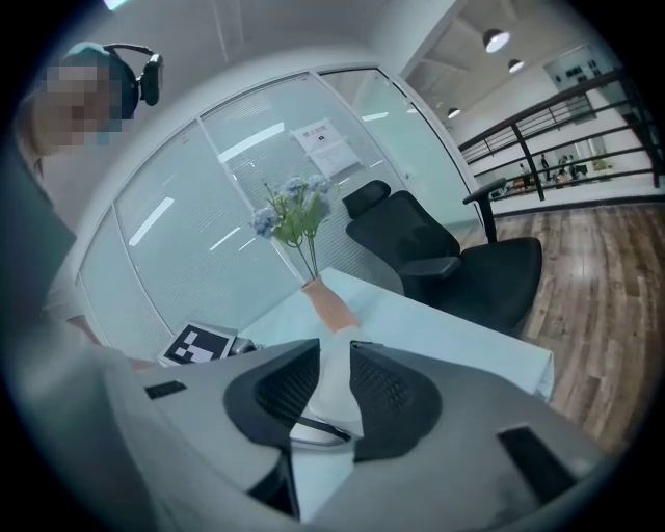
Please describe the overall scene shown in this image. The wide-angle view shows an indoor space in which a gripper reaches towards a table with a pale covering, where a vase holds artificial-looking flowers. A dark office chair stands beyond the table in front of glass partition panels, and a person wearing headphones is at the left. Wooden flooring and a dark railing can be seen on the right.
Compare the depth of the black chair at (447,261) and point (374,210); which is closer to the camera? the black chair at (447,261)
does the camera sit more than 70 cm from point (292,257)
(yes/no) yes
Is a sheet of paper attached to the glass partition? Yes, it is.
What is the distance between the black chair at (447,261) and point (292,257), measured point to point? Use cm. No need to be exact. 86 cm
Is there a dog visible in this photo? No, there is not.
